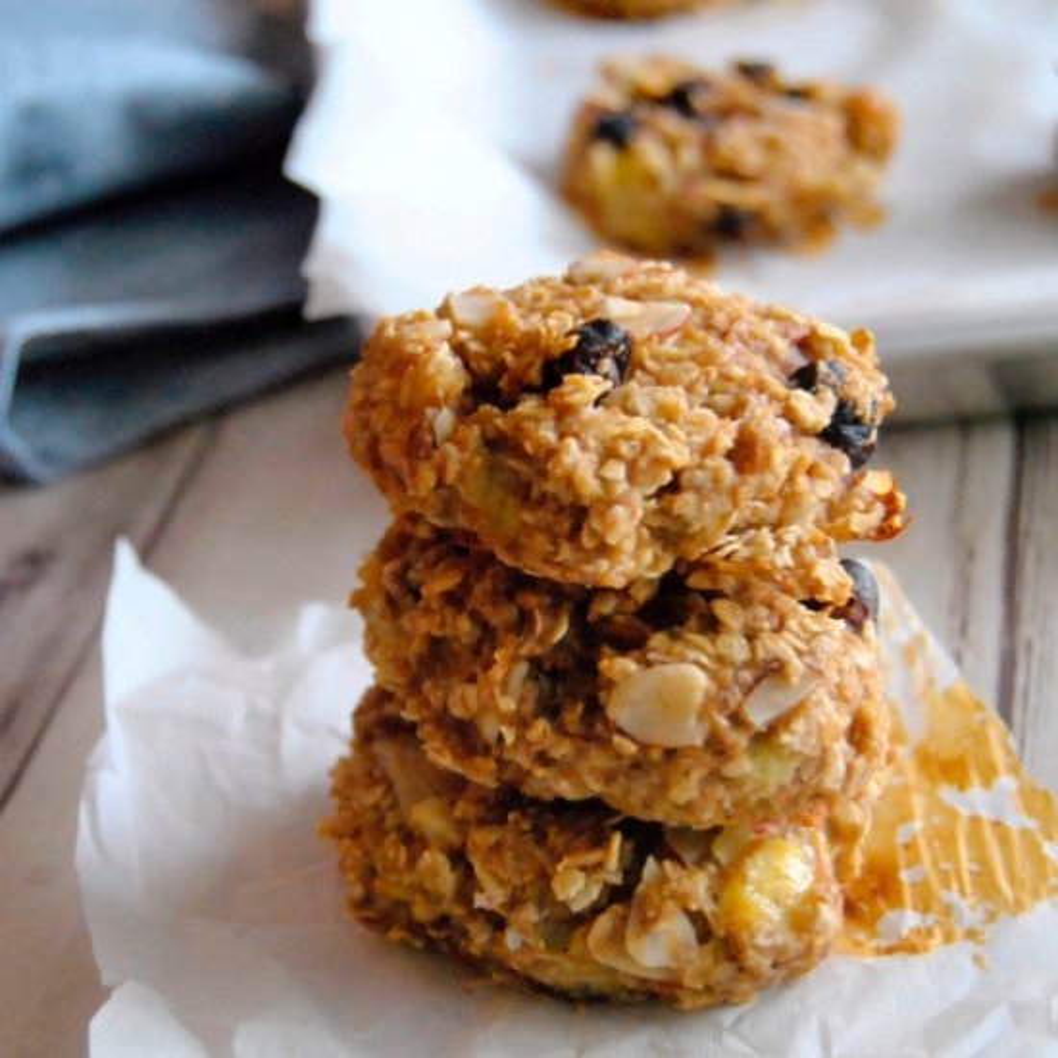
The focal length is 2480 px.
1. How far into the scene is the bottom cookie in stack at (576, 880), counting from the camera?
333mm
2. Does the point at (45, 895) sit beyond the 200mm mark from the camera? Return a boolean.
true
3. Find the distance between the point at (376, 374) and the camera.
337mm
4. In three-dimensional space, how far apart are the point at (639, 591) and the bottom cookie in stack at (576, 880)?
40mm
5. The oatmeal breakfast cookie at (622, 422) closer than 800mm to the lens? Return a boolean.
true
6. the camera and the point at (522, 454) more than 500mm apart? Return a boolean.
false
7. Estimate depth: the sliced almond at (658, 930).
331mm
8. Compute the depth of the point at (639, 591) in camera coordinates.
329mm
